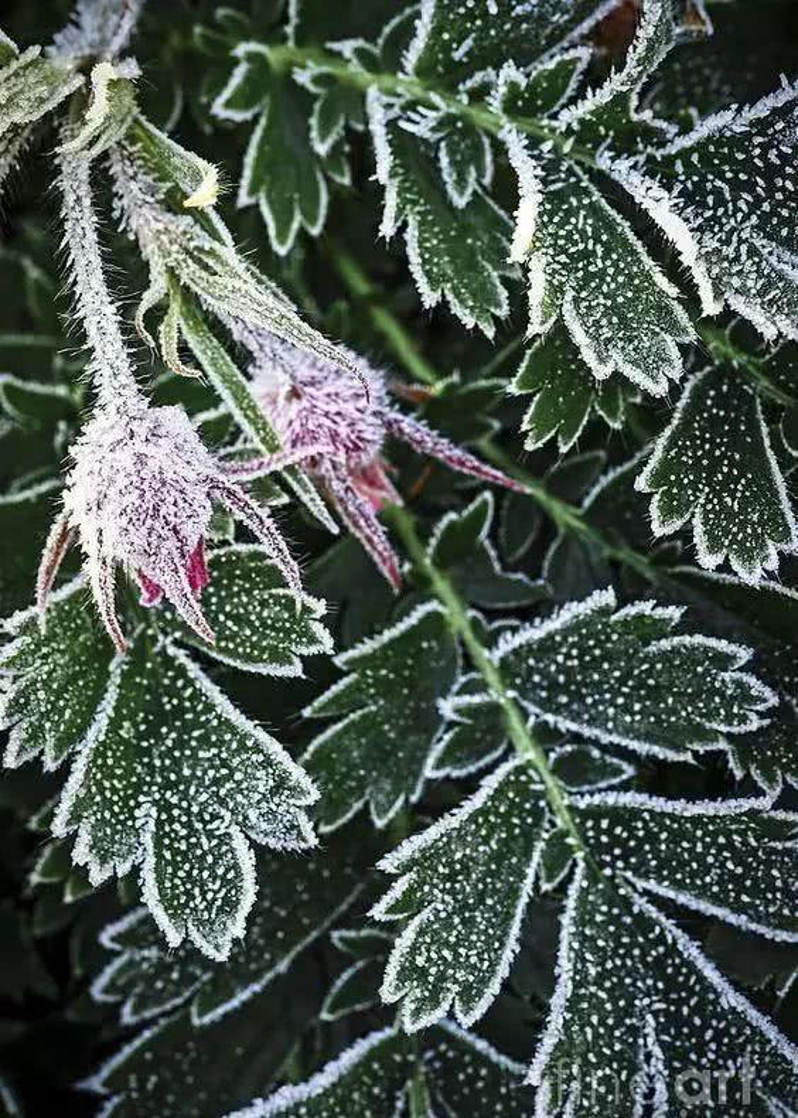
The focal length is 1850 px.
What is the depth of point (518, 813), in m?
0.255
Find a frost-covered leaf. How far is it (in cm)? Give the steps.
Location: (181, 796)
Opposite edges: (139, 631), (227, 954)
Span in the image = √((227 − 139)² + (954 − 631)²) = 335 px
Real span ≈ 4.4 cm
Depth = focal length × real span / span in the image = 1850 × 4.4 / 335 = 24.3 cm
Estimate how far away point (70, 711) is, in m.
0.247
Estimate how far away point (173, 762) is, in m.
0.245
